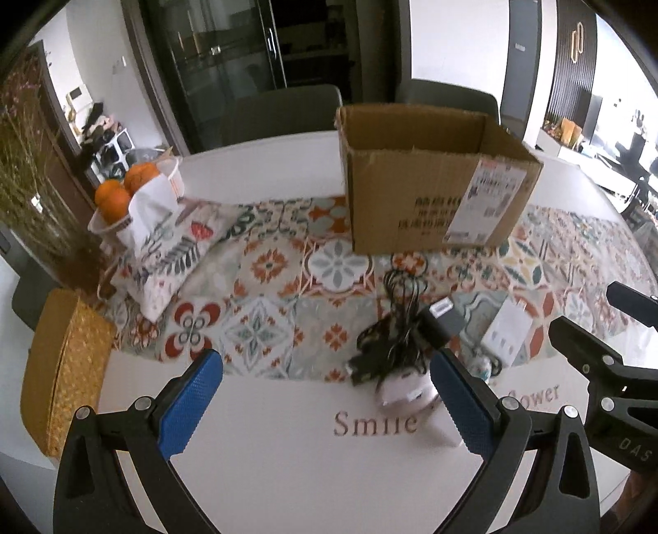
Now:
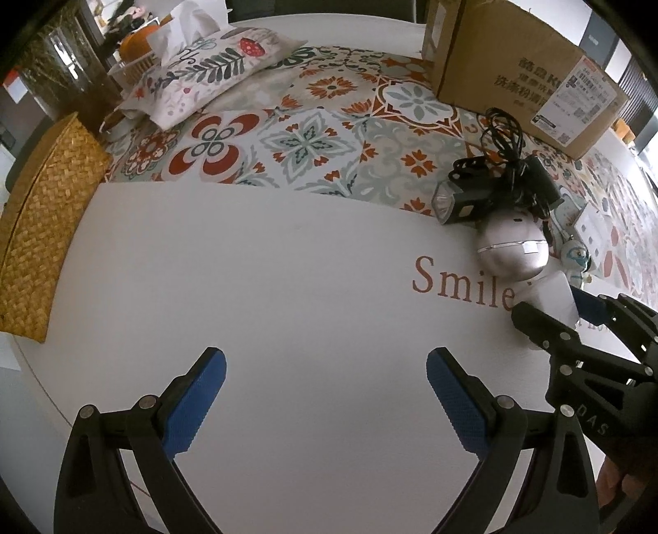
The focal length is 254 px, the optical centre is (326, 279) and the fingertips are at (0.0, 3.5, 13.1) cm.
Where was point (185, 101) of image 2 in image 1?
[163, 294]
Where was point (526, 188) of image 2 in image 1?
[417, 342]
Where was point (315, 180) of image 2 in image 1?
[265, 367]
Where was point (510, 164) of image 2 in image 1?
[399, 331]
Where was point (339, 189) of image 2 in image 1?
[281, 373]
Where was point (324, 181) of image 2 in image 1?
[270, 368]
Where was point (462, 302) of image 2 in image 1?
[371, 436]
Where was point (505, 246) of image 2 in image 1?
[394, 401]
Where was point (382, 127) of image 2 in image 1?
[308, 306]
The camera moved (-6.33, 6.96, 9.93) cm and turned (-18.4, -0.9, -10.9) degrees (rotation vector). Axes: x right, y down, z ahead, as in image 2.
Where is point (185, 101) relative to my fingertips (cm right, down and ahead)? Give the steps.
Same point in image 1: (163, 294)
Lens distortion: too large to triangulate
Estimated depth ≈ 18.1 cm
Right of the camera ≈ -14.5 cm
Down from the camera ≈ -18.2 cm
From the fingertips = (right, down, depth) - fingertips = (-14.5, -18.2, 18.1) - (0.0, 3.5, 13.1) = (-14.5, -21.7, 5.0) cm
Between the fingers? no
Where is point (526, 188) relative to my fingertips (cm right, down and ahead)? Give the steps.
Same point in image 1: (417, 342)
Lens distortion: too large to triangulate
Estimated depth ≈ 12.4 cm
Right of the camera ≈ 13.7 cm
Down from the camera ≈ -6.2 cm
From the fingertips = (right, down, depth) - fingertips = (13.7, -6.2, 12.4) - (0.0, 3.5, 13.1) = (13.7, -9.7, -0.7) cm
Between the fingers? no
